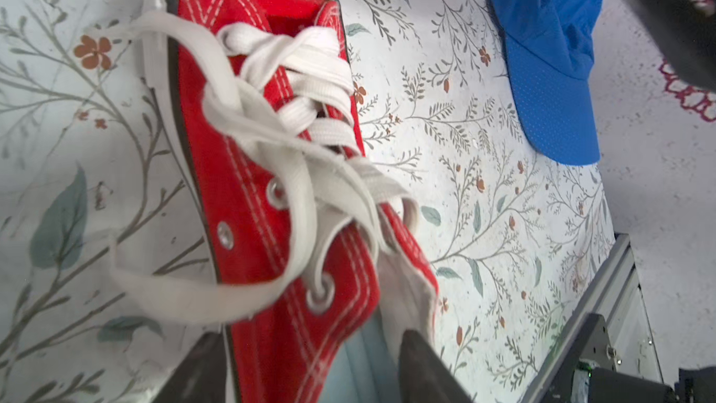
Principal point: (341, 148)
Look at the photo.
<question>What move, in millimetres along the camera axes (x right, y down, z forward), would bring the gripper's fingertips exactly to the shoe?</question>
<answer>(-23, -74, 16)</answer>
<question>Could you work out the 3D offset from the gripper's fingertips to the white shoelace? Three numbers please, in millimetres, along the camera axes: x right, y down, z forward.</question>
<answer>(4, -40, 1)</answer>
